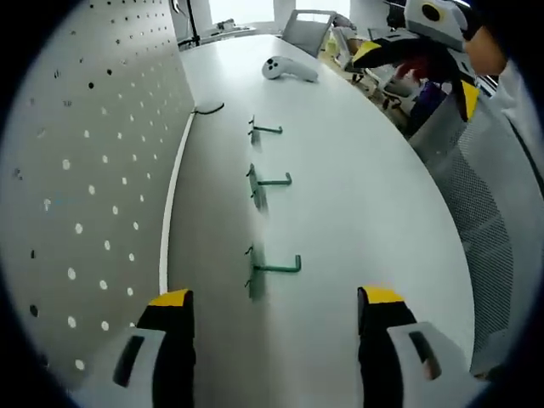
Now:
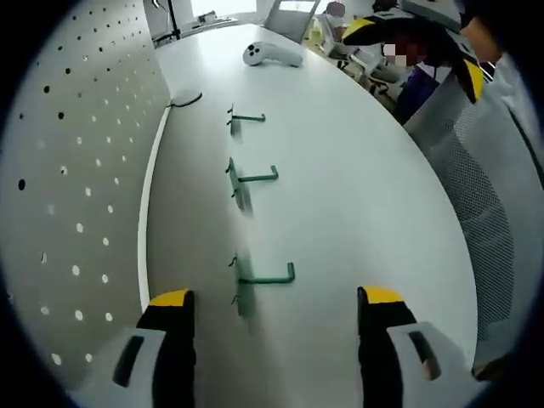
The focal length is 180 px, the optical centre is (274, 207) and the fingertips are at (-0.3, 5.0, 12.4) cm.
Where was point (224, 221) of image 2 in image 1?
[243, 218]
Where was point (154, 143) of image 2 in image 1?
[179, 147]
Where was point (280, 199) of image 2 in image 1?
[293, 202]
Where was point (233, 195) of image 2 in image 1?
[252, 195]
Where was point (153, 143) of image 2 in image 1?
[178, 147]
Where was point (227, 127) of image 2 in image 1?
[248, 136]
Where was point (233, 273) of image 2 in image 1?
[248, 260]
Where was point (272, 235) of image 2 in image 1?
[284, 231]
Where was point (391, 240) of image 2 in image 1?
[391, 246]
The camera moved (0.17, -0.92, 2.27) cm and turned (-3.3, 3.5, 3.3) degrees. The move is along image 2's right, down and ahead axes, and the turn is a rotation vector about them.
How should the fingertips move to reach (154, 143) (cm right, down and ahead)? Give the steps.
Match in image 1: (179, 147)
Lens distortion: too large to triangulate
Depth by eye ≈ 17.9 cm
Right of the camera ≈ -15.1 cm
Down from the camera ≈ -8.1 cm
Offset = (right, down, depth) - fingertips = (-15.1, -8.1, 17.9) - (-0.3, 5.0, 12.4) = (-14.8, -13.1, 5.5) cm
Would the fingertips close on that exact spot? no
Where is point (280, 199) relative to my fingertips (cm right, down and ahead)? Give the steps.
Match in image 1: (293, 202)
Lens distortion: small
Without the rotation = (293, 202) rotated by (3.3, -3.5, -3.3) degrees = (281, 191)
Disparity in y = 191 - 199 = -8 px, too small to triangulate
Depth by eye ≈ 15.2 cm
Right of the camera = (x - centre x) * depth / focal length = (280 - 274) * 15.2 / 180 = 0.5 cm
Down from the camera = (y - centre y) * depth / focal length = (199 - 207) * 15.2 / 180 = -0.7 cm
Offset = (right, down, depth) - fingertips = (0.5, -0.7, 15.2) - (-0.3, 5.0, 12.4) = (0.8, -5.7, 2.8) cm
Would the fingertips close on that exact spot? no
